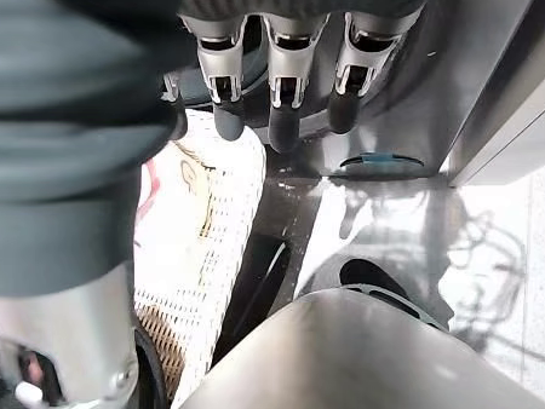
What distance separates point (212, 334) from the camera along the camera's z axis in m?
0.276

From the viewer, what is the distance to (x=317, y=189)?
673mm

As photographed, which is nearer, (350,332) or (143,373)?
(350,332)

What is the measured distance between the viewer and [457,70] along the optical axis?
0.960ft

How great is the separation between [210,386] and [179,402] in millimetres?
169

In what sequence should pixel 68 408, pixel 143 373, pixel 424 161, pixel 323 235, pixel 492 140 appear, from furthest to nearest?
pixel 323 235
pixel 424 161
pixel 492 140
pixel 143 373
pixel 68 408

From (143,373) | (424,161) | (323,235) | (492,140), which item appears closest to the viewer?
(143,373)

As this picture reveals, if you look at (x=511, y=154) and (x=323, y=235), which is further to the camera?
(x=323, y=235)

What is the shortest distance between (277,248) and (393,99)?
0.326 metres

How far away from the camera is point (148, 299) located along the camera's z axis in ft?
1.080

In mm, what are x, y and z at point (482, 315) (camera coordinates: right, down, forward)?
(309, 165, 590)

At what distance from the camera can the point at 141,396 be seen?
0.287 meters

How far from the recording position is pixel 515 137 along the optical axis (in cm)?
36.9

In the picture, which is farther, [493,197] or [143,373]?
[493,197]

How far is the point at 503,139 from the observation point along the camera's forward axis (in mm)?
373

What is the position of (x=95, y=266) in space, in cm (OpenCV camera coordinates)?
(-2.9, 1.0, 5.9)

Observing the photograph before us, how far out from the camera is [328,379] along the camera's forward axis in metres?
0.123

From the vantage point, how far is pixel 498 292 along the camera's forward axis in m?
0.589

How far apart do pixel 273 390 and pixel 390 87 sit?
277 millimetres

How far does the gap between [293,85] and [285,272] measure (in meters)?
0.525

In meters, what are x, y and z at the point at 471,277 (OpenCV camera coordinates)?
(0.296, 0.111, 0.600)

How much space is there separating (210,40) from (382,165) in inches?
18.24

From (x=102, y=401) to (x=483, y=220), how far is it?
0.638m
